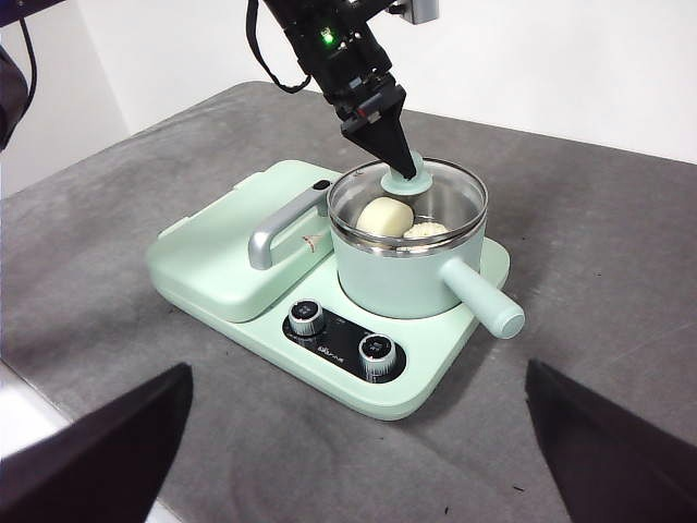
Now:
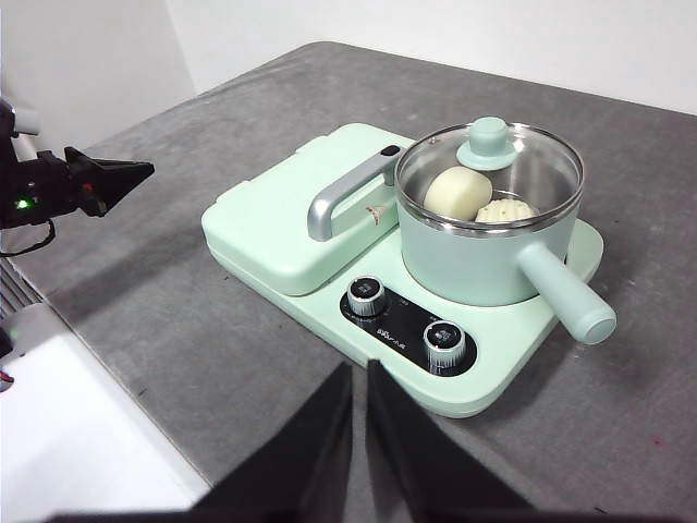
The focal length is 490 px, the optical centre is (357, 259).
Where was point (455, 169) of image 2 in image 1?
[380, 199]
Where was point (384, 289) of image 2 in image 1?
[322, 309]
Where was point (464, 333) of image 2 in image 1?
[394, 344]
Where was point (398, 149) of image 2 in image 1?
[328, 183]
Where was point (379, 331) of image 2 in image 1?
[319, 348]
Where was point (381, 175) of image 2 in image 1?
[315, 207]
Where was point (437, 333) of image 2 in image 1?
[370, 346]
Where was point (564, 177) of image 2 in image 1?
[471, 201]
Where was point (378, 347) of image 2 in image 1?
[319, 362]
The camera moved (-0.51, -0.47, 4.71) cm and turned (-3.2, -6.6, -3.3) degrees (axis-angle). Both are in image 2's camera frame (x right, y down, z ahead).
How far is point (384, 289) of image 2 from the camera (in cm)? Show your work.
Same point in image 1: (322, 309)
Lens distortion: small
Corrected for the turn = (322, 309) rotated by (3.2, 6.6, 3.3) degrees = (377, 281)
Shift in y = 281 - 289 = -8 px, too small to triangulate
Depth: about 43.2 cm
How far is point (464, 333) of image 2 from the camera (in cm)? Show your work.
Same point in image 1: (394, 344)
Lens distortion: small
Corrected for the turn = (394, 344) rotated by (3.2, 6.6, 3.3) degrees = (447, 321)
Shift in x = 447 - 464 = -17 px
Pixels from centre = 447 - 357 = 90 px
Depth = (focal length * move right - pixels from centre * move ahead) / shift = (490 * (-0.51) - 90 * 4.71) / (-17) = (-249.9 - 423.9) / (-17) = -673.8 / (-17) = 39.6 cm
